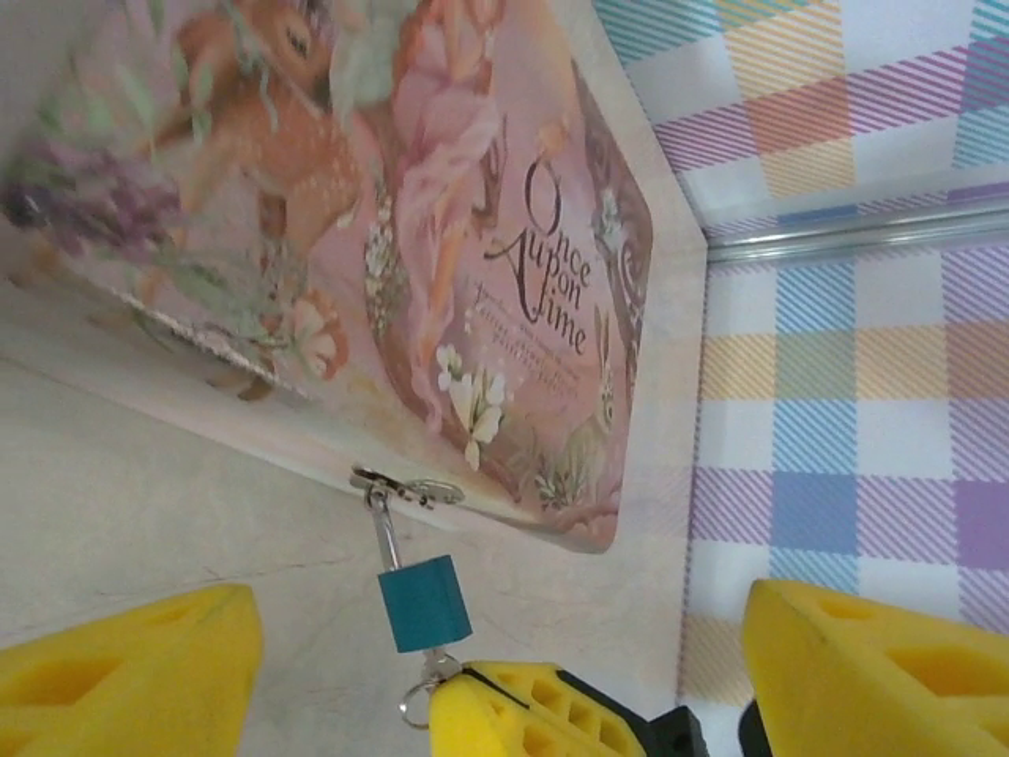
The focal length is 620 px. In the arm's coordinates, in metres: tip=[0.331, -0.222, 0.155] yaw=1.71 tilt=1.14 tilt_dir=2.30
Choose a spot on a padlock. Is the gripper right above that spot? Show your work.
Padlock: at (423, 603)
Where the gripper would land: (42, 539)
Error right in the picture ~ 0.065 m
Error up in the picture ~ -0.021 m
Picture right, in the arm's axes = (cos(yaw), sin(yaw)) = (cos(1.71), sin(1.71)) = (-0.139, 0.990)
Picture up, in the arm's axes = (-sin(yaw), cos(yaw)) = (-0.990, -0.139)
Move = error right * picture right + error up * picture up = 0.065 * (-0.139, 0.990) + (-0.021) * (-0.990, -0.139) = (0.012, 0.067) m
New position = tip + move = (0.331, -0.222) + (0.012, 0.067) = (0.343, -0.155) m
Distance to move = sqrt(0.012**2 + 0.067**2) = 0.068 m
Lined up (within 0.02 m)? 0.068 >= 0.02, so no
